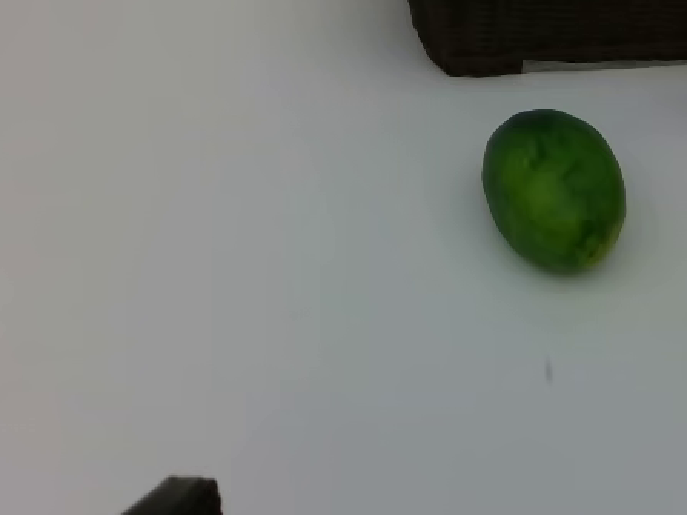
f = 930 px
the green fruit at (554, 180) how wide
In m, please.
Approximately 0.066 m.
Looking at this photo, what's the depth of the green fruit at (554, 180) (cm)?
Approximately 42.2 cm.
